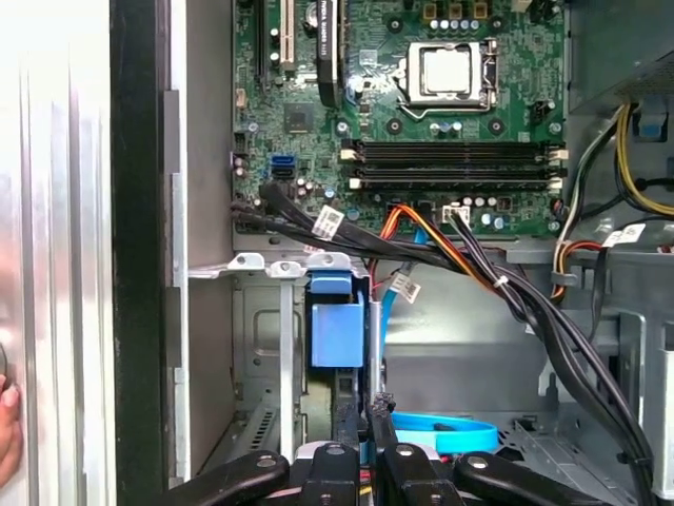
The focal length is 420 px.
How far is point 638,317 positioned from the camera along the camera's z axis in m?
0.227

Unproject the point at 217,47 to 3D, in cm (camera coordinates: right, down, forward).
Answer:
(-8.0, -13.9, 27.5)

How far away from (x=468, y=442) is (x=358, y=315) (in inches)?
3.06

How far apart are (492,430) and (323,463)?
110 millimetres

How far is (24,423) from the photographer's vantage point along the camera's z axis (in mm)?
339

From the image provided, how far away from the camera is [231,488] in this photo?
9.7 centimetres

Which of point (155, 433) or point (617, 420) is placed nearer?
point (155, 433)

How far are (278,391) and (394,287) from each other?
0.431 feet

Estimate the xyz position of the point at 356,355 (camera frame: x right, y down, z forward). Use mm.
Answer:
(8, 41, 173)

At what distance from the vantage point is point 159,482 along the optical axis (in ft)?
0.518

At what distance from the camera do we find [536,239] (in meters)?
0.316

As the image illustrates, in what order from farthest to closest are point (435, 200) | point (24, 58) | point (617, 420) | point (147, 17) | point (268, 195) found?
point (24, 58)
point (435, 200)
point (268, 195)
point (617, 420)
point (147, 17)

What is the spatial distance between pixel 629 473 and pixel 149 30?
33.6cm

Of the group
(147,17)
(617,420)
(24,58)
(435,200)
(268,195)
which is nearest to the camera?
(147,17)

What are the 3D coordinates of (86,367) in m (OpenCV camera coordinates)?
(-0.206, 0.090, 0.340)

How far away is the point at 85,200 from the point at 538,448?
38.5cm

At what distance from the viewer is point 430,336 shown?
329 millimetres

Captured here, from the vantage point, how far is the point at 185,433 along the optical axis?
6.47 inches

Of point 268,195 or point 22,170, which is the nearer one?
point 268,195

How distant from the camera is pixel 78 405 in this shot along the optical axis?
0.341m

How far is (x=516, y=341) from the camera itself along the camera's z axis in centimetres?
32.8

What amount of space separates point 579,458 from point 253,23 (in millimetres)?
383

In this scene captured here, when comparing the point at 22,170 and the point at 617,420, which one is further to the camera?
the point at 22,170
